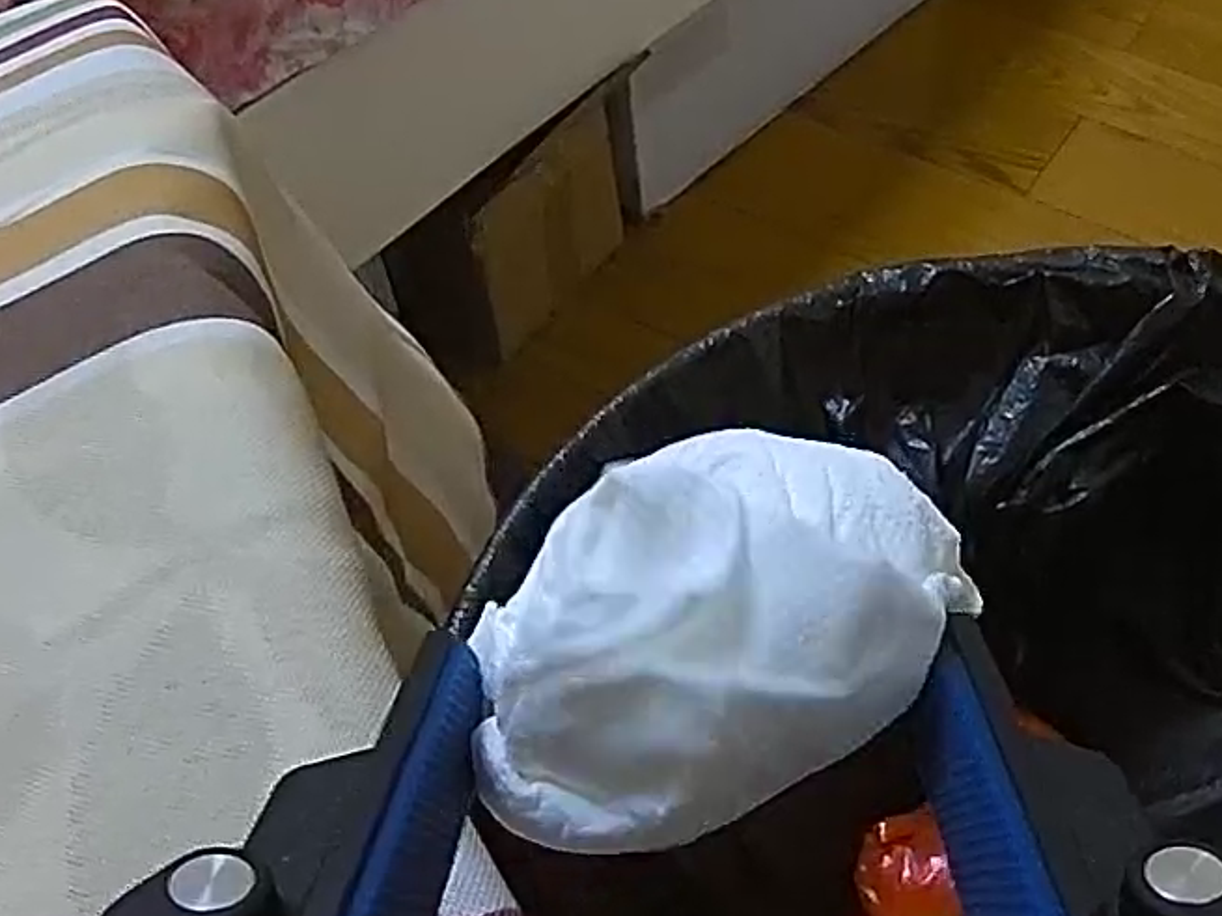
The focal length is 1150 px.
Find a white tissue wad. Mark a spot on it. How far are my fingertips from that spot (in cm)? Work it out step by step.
Where the fingertips would meet: at (692, 675), depth: about 13.1 cm
White tissue wad: at (735, 609), depth: about 9.9 cm
Ahead = object depth - fingertip depth = 9.9 - 13.1 = -3.2 cm
Right of the fingertips: about 0.4 cm
Down from the fingertips: about -1.4 cm
Distance = sqrt(ahead^2 + right^2 + down^2) = sqrt((-3.2)^2 + 0.4^2 + (-1.4)^2) = 3.5 cm
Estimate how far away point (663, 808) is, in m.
0.10
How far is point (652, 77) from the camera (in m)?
1.07
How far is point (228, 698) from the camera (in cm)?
14.1
